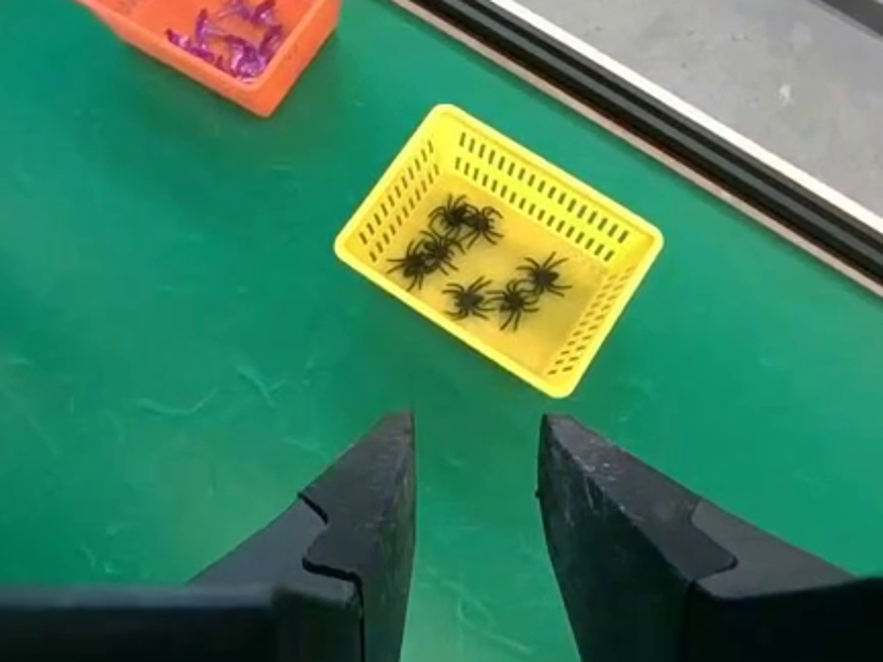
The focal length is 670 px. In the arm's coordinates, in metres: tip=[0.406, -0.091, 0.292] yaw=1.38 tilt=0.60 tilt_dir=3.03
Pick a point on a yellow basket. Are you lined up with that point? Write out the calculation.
Yellow basket: at (499, 244)
Going straight down, the gripper lands at: (478, 490)
Error right in the picture ≈ 0.016 m
Error up in the picture ≈ 0.152 m
Picture right, in the arm's axes = (cos(yaw), sin(yaw)) = (cos(1.38), sin(1.38)) = (0.190, 0.982)
Picture up, in the arm's axes = (-sin(yaw), cos(yaw)) = (-0.982, 0.190)
Move = error right × picture right + error up × picture up = 0.016 × (0.190, 0.982) + 0.152 × (-0.982, 0.190) = (-0.146, 0.045) m
New position = tip + move = (0.406, -0.091) + (-0.146, 0.045) = (0.260, -0.046) m
Length of the move = √((-0.146)² + 0.045²) = 0.153 m
Lined up (within 0.02 m)? 0.153 ≥ 0.02, so no
